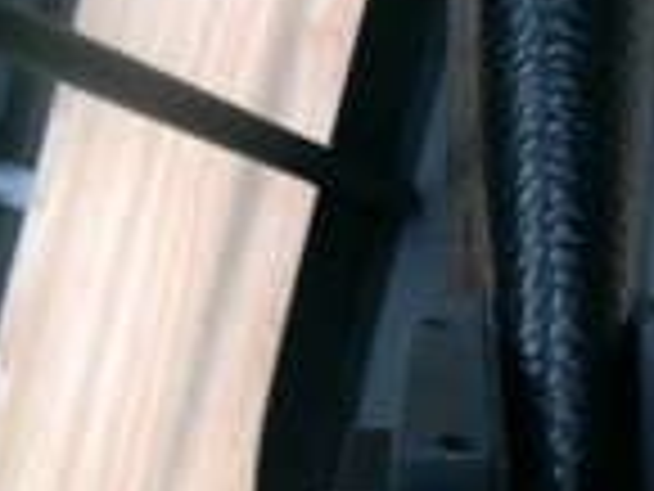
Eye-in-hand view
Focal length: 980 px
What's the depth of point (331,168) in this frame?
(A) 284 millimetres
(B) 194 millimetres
(A) 284 millimetres
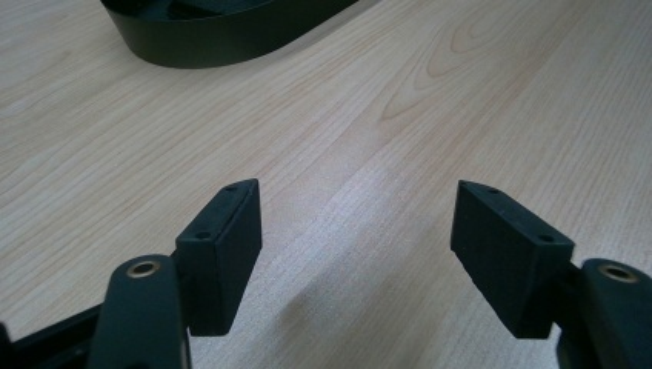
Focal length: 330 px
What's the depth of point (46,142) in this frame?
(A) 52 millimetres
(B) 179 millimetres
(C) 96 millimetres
(B) 179 millimetres
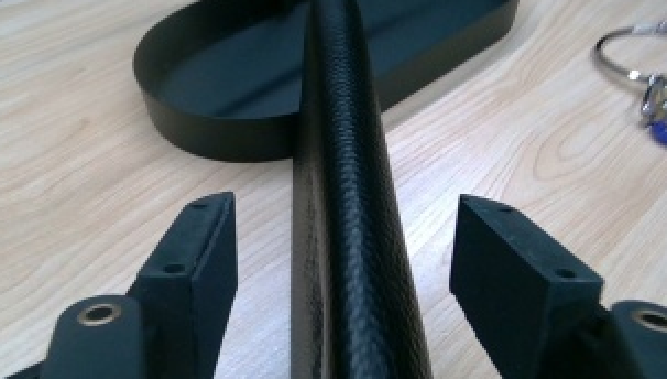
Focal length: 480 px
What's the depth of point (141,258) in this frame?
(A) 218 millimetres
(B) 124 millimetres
(A) 218 millimetres
